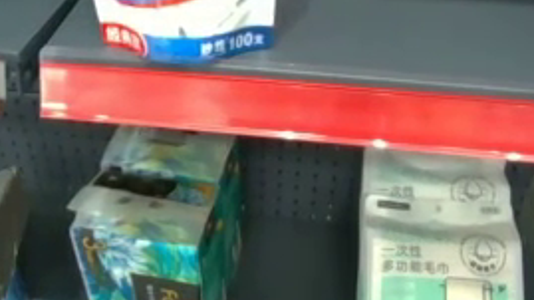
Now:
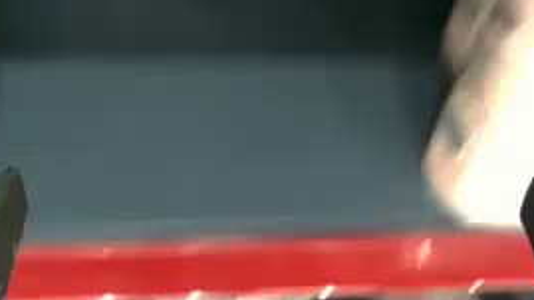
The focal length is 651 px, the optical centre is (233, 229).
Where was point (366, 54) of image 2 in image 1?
out of view
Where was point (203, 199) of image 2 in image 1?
[480, 70]
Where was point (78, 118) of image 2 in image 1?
[370, 23]
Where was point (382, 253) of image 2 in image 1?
out of view
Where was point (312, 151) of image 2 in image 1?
out of view
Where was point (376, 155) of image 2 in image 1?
out of view
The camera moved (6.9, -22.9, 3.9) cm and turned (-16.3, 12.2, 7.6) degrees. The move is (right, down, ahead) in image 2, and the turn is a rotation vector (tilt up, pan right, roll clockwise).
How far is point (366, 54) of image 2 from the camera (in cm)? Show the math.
In image 1: out of view, so can't triangulate
Depth ≈ 44.9 cm
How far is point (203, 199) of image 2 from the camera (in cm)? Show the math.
In image 1: (480, 70)
Lens distortion: small
Corrected for the turn = (480, 70) rotated by (16.3, -12.2, -7.6) degrees = (314, -157)
Parallax in y = -157 - 199 = -356 px
Pixels from centre = -157 - 229 = -386 px
Depth = (focal length * move down - pixels from centre * move ahead) / parallax = (651 * (-22.9) - (-386) * 3.9) / (-356) = (-14907.9 - (-1505.4)) / (-356) = -13402.5 / (-356) = 37.6 cm
